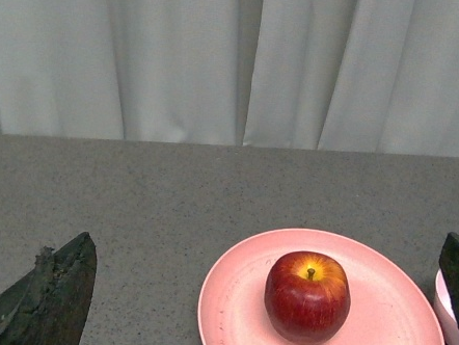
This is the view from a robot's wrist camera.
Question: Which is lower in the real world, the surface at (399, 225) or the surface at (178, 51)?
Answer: surface at (399, 225)

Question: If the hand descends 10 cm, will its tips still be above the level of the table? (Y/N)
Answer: Y

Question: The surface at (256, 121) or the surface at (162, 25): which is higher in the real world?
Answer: surface at (162, 25)

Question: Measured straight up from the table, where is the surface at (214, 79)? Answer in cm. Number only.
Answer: 11.7

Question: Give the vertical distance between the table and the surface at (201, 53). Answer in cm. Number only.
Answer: 15.7

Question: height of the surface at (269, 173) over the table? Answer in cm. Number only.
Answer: 0.0

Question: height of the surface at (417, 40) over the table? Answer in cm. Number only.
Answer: 19.3

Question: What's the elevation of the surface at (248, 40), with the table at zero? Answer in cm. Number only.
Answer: 17.6

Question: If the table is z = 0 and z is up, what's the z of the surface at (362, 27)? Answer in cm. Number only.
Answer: 21.2

